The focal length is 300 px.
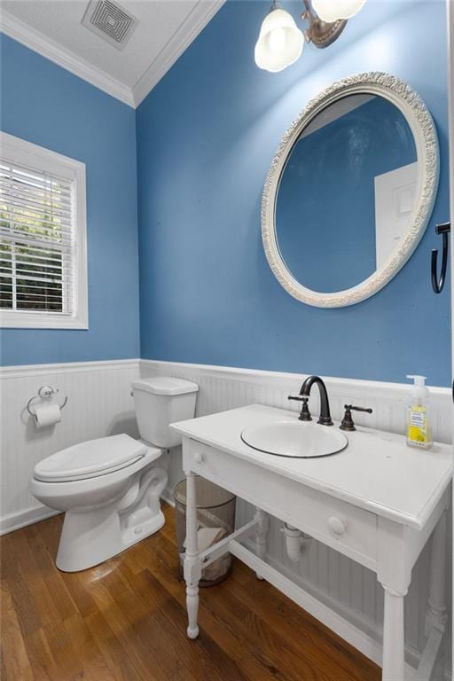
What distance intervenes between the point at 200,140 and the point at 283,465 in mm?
1696

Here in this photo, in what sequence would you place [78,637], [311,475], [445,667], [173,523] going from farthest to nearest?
[173,523], [78,637], [445,667], [311,475]

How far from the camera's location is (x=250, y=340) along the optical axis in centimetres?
139

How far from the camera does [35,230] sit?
1.76 m

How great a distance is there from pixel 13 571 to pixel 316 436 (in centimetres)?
150

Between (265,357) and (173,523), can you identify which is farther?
(173,523)

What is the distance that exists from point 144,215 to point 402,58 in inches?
64.7

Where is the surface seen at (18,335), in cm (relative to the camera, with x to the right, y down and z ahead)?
(-118, -3, 167)

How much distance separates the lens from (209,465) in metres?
0.94

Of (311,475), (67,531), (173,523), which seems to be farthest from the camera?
(173,523)

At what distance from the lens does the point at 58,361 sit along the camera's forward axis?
5.95 feet

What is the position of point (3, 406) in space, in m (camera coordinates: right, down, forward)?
(-1.21, 0.36, 1.60)

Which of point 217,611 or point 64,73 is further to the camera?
point 64,73

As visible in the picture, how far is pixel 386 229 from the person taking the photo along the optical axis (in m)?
0.94

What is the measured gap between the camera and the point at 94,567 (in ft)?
4.45

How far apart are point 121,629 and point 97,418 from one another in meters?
1.14

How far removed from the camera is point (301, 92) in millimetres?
1142

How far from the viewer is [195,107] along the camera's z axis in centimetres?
166

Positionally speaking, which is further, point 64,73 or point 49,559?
point 64,73

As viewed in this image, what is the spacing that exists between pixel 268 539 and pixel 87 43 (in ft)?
9.33

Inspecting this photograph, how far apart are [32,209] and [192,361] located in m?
1.31

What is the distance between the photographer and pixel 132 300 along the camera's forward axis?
7.11 ft

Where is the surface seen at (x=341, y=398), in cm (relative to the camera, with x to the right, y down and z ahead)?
(41, 21, 105)
